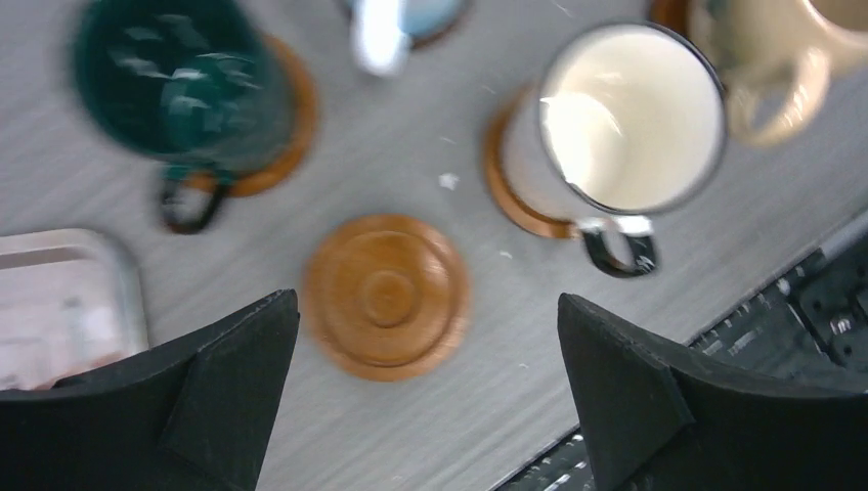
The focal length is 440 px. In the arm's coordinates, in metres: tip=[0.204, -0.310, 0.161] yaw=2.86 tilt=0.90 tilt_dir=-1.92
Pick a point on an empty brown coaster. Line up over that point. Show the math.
Empty brown coaster: pixel (387, 297)
Going straight down, the gripper lands at: (411, 281)
Gap right in the picture ≈ -0.016 m
Gap up in the picture ≈ -0.011 m
Picture right, in the arm's axes = (cos(yaw), sin(yaw)) = (cos(2.86), sin(2.86)) = (-0.961, 0.278)
Picture up, in the arm's axes = (-sin(yaw), cos(yaw)) = (-0.278, -0.961)
Move = gap right × picture right + gap up × picture up = -0.016 × (-0.961, 0.278) + (-0.011) × (-0.278, -0.961) = (0.018, 0.006) m
New position = tip + move = (0.204, -0.310) + (0.018, 0.006) = (0.222, -0.304) m
Distance to move = √(0.018² + 0.006²) = 0.019 m
Lined up before moving (within 0.02 m)? 0.019 < 0.02, so yes
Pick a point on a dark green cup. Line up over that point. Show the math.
Dark green cup: pixel (185, 87)
Going straight down, the gripper lands at: (411, 281)
Gap right in the picture ≈ -0.129 m
Gap up in the picture ≈ 0.111 m
Picture right, in the arm's axes = (cos(yaw), sin(yaw)) = (cos(2.86), sin(2.86)) = (-0.961, 0.278)
Picture up, in the arm's axes = (-sin(yaw), cos(yaw)) = (-0.278, -0.961)
Move = gap right × picture right + gap up × picture up = -0.129 × (-0.961, 0.278) + 0.111 × (-0.278, -0.961) = (0.093, -0.143) m
New position = tip + move = (0.204, -0.310) + (0.093, -0.143) = (0.297, -0.453) m
Distance to move = √(0.093² + (-0.143)²) = 0.171 m
Lined up before moving (within 0.02 m)? 0.171 ≥ 0.02, so no
